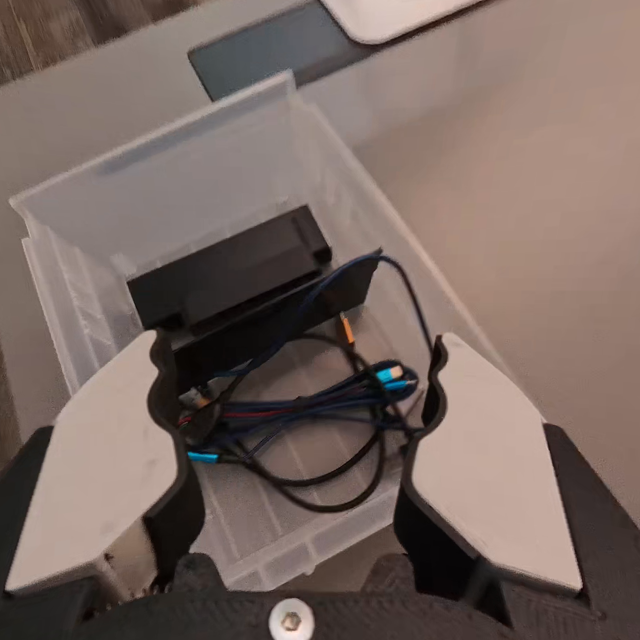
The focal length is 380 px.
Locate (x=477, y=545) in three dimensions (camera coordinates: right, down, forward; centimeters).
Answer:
(2.5, 3.7, 6.0)

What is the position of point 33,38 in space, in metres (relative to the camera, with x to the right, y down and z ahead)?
(-1.182, -1.142, 1.654)

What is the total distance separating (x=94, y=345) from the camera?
0.247 meters

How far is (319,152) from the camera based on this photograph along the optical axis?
29.1 centimetres

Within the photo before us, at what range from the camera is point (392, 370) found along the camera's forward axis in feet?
0.920

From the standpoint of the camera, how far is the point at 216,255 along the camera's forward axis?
321 millimetres

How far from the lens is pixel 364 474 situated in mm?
275

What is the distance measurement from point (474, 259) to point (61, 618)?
34.8 cm

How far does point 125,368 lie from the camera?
0.332ft

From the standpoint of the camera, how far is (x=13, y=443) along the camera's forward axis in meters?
1.008

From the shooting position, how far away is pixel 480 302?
32.4cm

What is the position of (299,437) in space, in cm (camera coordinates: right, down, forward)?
(-1.6, 9.2, 28.7)

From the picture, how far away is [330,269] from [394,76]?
24.6 centimetres

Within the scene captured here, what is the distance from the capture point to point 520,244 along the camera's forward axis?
0.344 metres

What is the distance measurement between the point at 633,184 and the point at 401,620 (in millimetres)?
437
